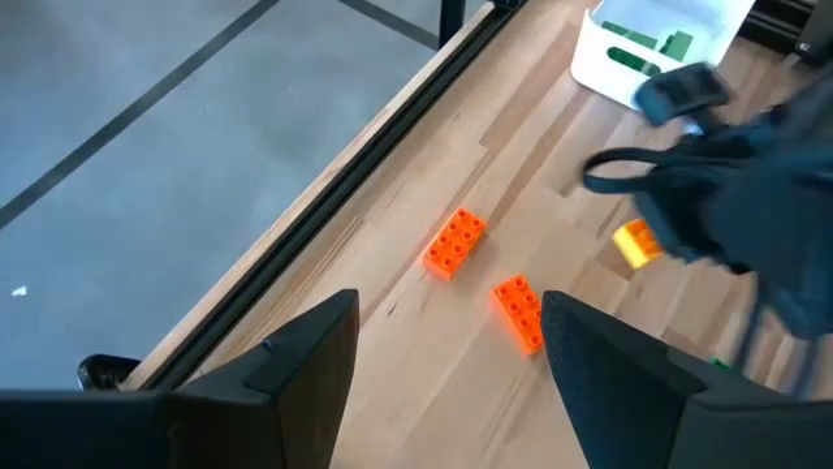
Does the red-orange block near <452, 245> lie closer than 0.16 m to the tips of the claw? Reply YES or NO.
NO.
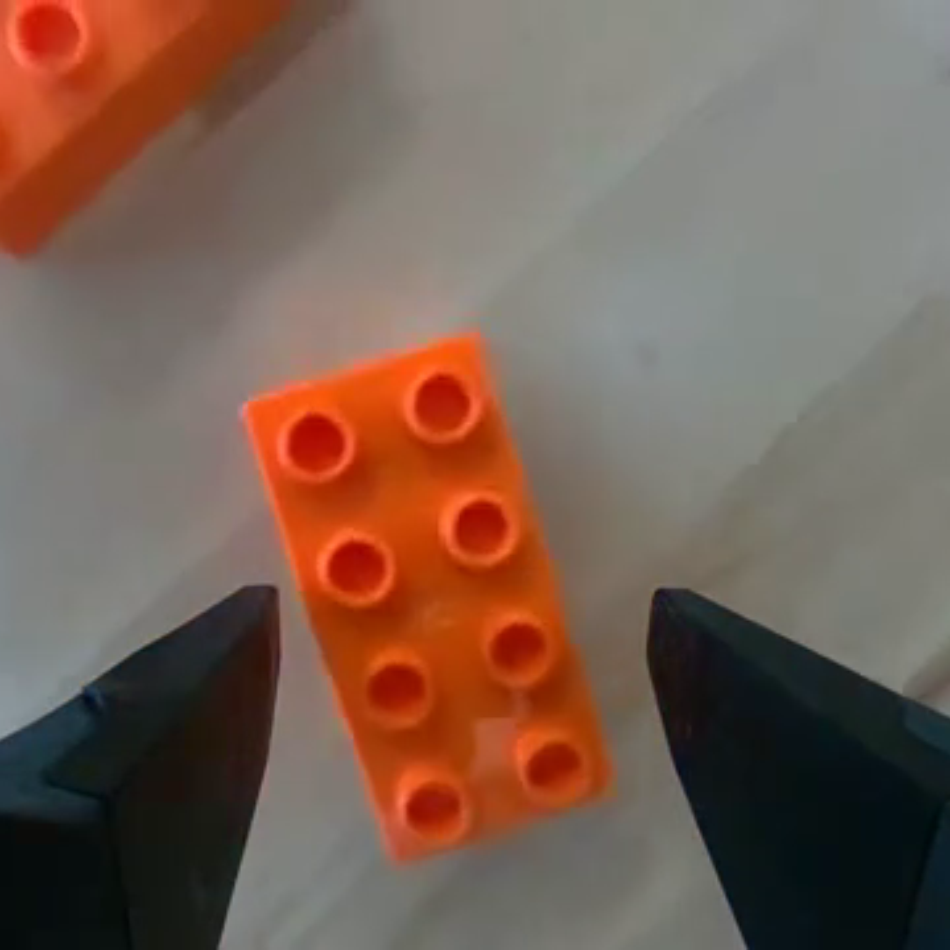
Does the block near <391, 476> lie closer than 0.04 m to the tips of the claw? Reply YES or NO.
YES.
